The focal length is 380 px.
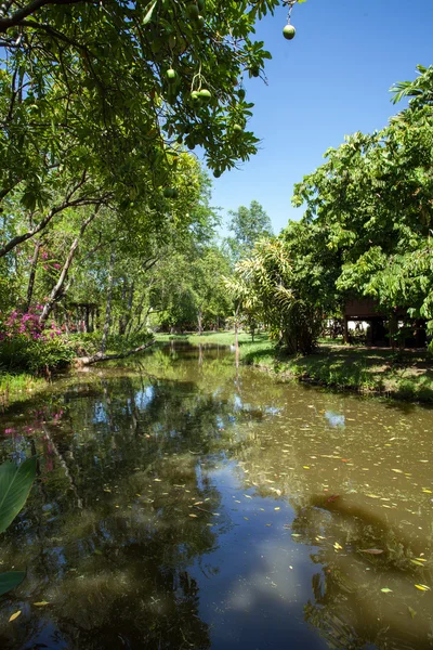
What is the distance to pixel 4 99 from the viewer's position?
8.96 metres

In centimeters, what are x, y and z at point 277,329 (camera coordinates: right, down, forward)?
(324, 26, 2025)

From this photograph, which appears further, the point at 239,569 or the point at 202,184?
the point at 202,184

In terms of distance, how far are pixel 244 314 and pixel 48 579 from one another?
64.0ft

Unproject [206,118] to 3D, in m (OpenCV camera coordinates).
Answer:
(-0.09, -1.88, 3.49)

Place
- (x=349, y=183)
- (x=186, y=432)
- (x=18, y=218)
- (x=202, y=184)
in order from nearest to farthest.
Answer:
(x=186, y=432), (x=349, y=183), (x=18, y=218), (x=202, y=184)

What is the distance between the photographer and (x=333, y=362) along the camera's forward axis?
16062 millimetres

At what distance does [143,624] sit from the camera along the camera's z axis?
2.93 meters

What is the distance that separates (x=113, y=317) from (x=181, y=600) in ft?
103

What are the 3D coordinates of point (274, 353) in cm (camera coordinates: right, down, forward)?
(338, 168, 2238)

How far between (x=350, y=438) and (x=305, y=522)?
3639mm

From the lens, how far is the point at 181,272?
94.1ft

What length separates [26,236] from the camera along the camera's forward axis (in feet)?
28.1

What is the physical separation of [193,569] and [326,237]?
39.2 feet

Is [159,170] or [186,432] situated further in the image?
[186,432]

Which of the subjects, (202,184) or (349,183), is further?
(202,184)

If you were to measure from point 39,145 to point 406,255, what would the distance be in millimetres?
8361

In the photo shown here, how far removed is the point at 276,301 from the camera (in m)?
18.2

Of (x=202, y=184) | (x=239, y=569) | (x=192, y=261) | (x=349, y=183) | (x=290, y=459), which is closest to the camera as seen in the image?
(x=239, y=569)

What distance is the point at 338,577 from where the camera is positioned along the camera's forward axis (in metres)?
3.54

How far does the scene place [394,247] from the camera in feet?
34.0

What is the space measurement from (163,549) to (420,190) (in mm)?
9501

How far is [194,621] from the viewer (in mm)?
3004
